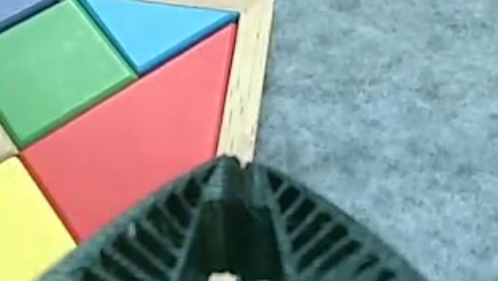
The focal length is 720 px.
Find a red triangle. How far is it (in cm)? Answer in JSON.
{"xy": [155, 130], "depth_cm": 18.8}
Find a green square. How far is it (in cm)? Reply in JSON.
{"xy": [44, 71], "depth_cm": 19.4}
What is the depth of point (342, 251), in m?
0.097
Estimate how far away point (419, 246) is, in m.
0.184
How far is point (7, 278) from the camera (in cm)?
16.4
